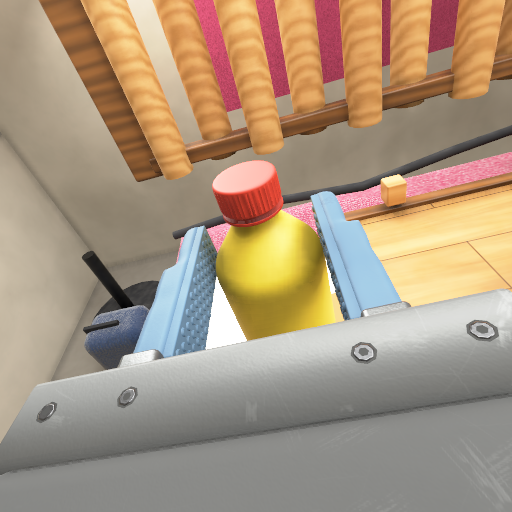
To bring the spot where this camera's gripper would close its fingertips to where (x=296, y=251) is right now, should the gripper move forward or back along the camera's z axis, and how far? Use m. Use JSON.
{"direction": "back", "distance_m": 0.022}

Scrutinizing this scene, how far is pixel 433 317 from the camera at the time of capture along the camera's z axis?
0.062 metres

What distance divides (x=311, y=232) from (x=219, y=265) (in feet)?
0.144

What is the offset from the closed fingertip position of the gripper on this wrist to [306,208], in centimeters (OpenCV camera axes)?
(13.7, -11.8, 73.0)

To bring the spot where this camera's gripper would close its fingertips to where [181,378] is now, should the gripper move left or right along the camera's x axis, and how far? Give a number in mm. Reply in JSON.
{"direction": "left", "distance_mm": 19}

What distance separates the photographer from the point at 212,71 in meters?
1.078

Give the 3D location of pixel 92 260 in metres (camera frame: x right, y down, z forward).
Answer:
(-0.801, 0.022, 1.563)

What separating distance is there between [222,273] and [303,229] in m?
0.040

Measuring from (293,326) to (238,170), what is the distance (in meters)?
0.072

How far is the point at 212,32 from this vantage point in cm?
147.8

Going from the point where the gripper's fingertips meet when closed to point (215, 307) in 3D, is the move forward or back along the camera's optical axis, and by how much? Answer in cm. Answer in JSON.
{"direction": "forward", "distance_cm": 52.8}

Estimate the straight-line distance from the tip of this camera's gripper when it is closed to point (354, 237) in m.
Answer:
0.055

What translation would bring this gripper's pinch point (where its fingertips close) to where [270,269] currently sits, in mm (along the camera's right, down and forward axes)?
(3, 19, -25)

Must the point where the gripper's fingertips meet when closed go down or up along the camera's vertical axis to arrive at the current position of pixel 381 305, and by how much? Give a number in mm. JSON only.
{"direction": "down", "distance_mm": 26}

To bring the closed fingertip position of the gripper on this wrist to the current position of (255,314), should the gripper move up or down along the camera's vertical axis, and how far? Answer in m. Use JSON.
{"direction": "down", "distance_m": 0.039}

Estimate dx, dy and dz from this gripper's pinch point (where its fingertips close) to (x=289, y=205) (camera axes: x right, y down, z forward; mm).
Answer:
(216, -316, 1928)

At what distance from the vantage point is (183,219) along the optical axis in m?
2.102

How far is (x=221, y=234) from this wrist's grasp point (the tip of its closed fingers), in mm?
747

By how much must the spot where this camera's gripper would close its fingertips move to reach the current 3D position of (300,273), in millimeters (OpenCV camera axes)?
(15, 21, -23)

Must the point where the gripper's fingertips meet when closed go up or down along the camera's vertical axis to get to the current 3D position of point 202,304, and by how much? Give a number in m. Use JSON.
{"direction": "down", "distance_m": 0.033}
